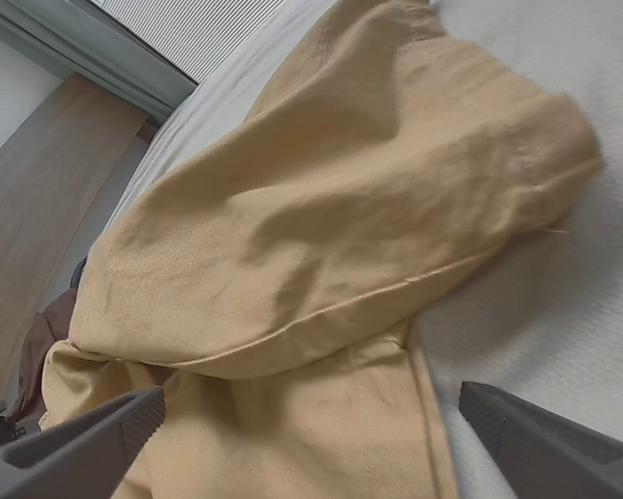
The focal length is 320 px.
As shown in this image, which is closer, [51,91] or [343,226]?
[343,226]

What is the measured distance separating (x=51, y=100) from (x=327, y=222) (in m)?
1.440

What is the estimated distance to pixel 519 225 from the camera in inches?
2.77

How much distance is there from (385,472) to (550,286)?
67 millimetres

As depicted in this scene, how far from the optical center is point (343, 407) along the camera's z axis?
0.097 m

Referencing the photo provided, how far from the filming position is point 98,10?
919 millimetres

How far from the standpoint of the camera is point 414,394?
0.086 meters

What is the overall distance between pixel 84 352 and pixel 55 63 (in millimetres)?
1521

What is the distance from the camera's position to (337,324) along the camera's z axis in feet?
0.309

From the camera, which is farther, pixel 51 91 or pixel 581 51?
pixel 51 91

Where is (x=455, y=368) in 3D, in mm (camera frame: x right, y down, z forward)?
(39, 33, 80)

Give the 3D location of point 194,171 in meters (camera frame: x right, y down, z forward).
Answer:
(-0.054, -0.036, 0.138)

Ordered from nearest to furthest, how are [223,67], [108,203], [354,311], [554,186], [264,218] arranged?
[554,186], [354,311], [264,218], [223,67], [108,203]

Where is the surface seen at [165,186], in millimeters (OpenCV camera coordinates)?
(-69, -29, 140)

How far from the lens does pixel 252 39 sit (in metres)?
0.755

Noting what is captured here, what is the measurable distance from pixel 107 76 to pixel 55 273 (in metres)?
0.814

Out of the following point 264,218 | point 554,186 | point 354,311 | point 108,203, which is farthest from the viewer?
point 108,203

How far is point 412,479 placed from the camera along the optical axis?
72 millimetres

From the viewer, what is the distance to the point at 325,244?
99 millimetres

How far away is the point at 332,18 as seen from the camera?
17.2cm

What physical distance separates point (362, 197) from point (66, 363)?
7.00 inches

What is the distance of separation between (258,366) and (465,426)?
6.9 cm

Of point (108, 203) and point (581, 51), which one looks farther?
point (108, 203)
